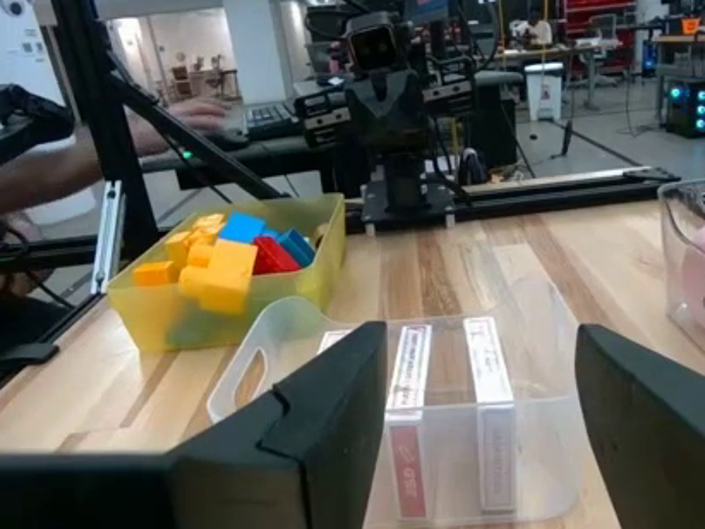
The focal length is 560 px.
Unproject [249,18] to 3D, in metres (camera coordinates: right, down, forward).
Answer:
(-0.846, -2.069, 4.796)

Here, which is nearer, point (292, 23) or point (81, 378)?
point (81, 378)

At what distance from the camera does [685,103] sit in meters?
4.613

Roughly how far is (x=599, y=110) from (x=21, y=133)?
5.205 meters

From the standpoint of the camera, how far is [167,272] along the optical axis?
0.550 metres

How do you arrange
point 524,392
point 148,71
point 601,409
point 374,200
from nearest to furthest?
point 601,409
point 524,392
point 374,200
point 148,71

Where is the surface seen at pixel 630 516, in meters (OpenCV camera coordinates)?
(0.041, 0.038, 0.079)

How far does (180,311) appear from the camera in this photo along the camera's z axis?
0.506m

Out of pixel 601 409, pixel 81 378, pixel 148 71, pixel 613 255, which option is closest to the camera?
pixel 601 409

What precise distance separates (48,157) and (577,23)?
189.52 inches

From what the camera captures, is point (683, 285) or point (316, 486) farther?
point (683, 285)

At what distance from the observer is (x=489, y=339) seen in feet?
1.048

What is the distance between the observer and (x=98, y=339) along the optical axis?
57.6cm

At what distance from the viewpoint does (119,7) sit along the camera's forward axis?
15.511 feet

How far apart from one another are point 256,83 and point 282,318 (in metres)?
4.919

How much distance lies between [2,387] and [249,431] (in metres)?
0.536

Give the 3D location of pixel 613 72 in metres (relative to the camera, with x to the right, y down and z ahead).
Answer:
(2.446, -1.799, 4.918)

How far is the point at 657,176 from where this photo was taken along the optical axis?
2.450 ft

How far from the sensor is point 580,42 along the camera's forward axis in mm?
4576

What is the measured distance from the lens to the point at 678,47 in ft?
15.453

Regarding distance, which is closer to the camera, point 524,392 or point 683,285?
point 524,392

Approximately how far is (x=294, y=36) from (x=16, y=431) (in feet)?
16.077

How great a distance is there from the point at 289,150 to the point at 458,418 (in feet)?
3.107
